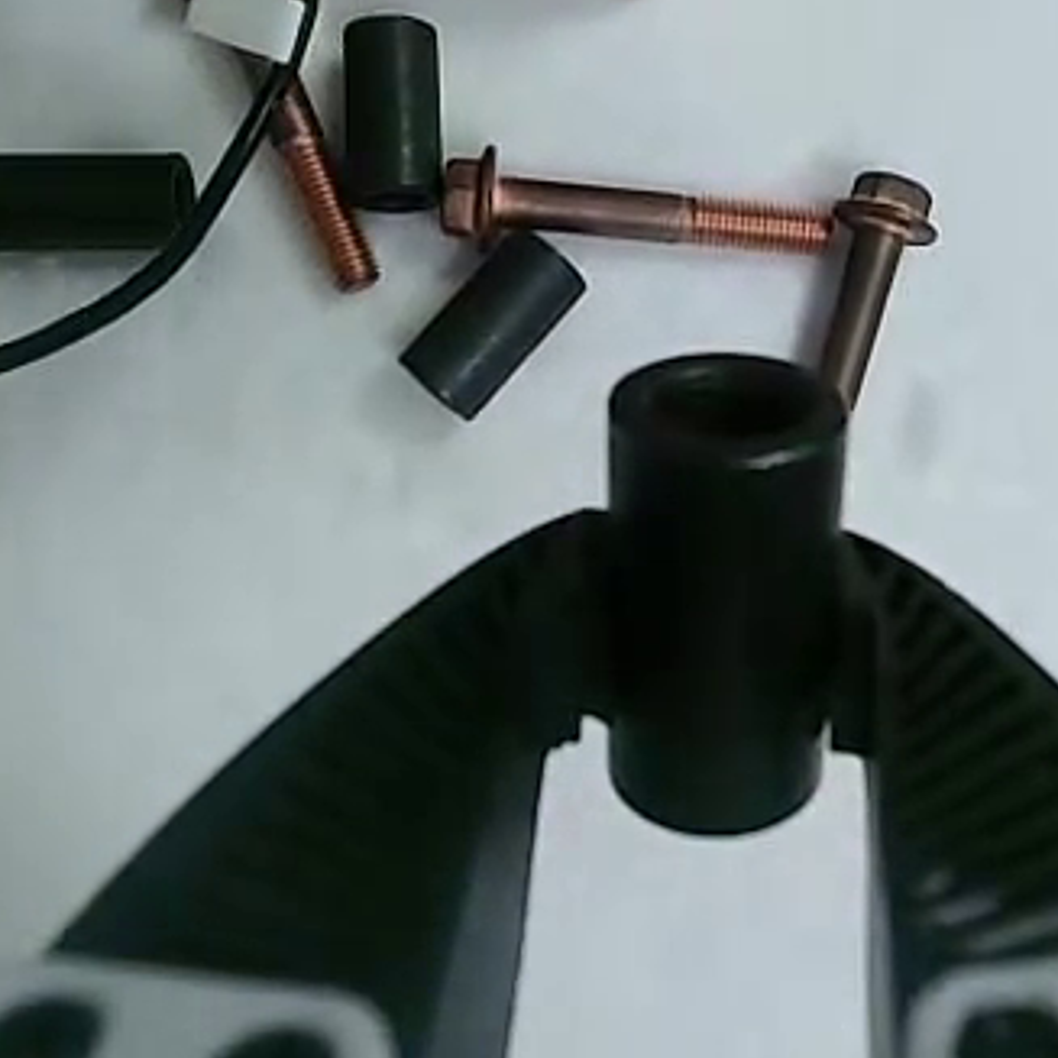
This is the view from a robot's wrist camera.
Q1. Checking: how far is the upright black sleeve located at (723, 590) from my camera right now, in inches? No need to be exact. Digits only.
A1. 5

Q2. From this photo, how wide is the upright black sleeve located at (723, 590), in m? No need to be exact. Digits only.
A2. 0.02

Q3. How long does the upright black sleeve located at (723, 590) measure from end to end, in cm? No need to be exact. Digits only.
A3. 4

